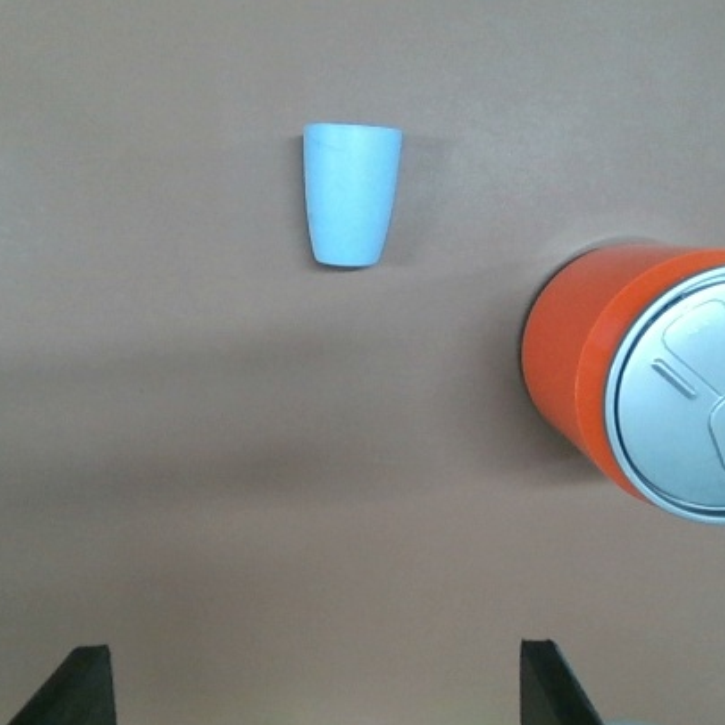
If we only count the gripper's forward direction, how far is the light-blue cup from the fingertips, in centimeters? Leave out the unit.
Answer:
38.6
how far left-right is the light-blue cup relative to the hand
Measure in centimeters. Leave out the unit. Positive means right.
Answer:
0.4
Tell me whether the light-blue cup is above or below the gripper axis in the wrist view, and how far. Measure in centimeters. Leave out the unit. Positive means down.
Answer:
-20.1
